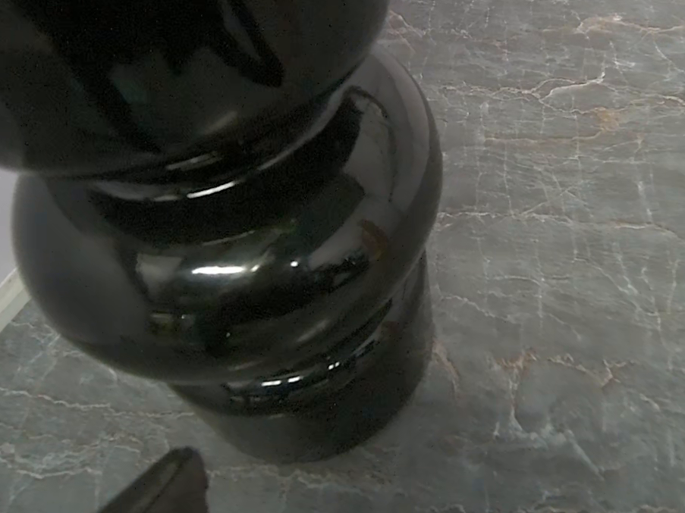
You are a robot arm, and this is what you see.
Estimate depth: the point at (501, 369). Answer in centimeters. 19.0 cm
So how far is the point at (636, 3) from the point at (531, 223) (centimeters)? 19.8 cm
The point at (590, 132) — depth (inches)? 9.6 in
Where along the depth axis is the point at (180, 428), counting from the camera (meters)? 0.206 m
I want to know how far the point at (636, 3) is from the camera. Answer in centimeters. 29.7 cm
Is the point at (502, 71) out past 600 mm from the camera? no
